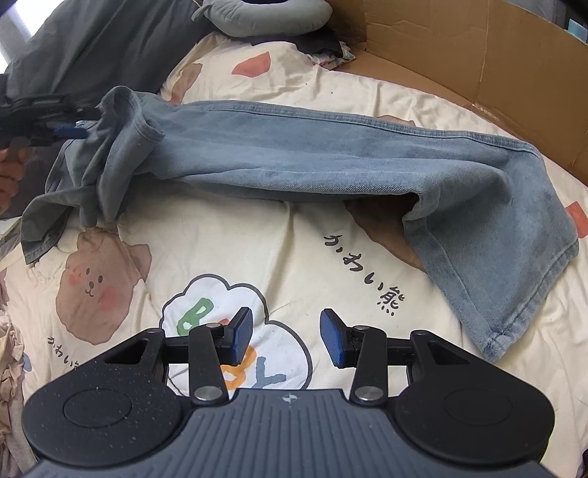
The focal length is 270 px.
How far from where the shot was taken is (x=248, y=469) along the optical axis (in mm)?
35

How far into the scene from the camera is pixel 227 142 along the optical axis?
36.2 cm

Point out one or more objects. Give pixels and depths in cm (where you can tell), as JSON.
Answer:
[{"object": "cartoon-bear bedsheet", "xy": [294, 235], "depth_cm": 27.8}, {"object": "light-blue jeans", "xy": [330, 157]}]

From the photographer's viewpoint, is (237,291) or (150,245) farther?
(150,245)

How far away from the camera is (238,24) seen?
40.7 cm

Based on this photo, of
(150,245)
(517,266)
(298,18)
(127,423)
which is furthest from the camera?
(298,18)

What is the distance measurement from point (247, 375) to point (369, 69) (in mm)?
572

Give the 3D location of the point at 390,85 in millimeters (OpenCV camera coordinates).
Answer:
(161, -272, 373)

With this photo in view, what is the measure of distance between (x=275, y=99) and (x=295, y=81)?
0.054 m

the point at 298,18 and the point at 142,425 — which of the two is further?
the point at 298,18

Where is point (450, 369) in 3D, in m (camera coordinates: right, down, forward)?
(0.043, 0.033, 0.061)

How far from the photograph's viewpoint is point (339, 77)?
1.341 feet

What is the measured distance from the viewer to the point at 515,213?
0.206 m

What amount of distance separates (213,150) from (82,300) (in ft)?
0.953

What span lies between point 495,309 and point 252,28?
606 mm

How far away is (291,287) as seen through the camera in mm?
255

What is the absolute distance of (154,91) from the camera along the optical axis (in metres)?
0.513

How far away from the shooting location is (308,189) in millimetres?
232
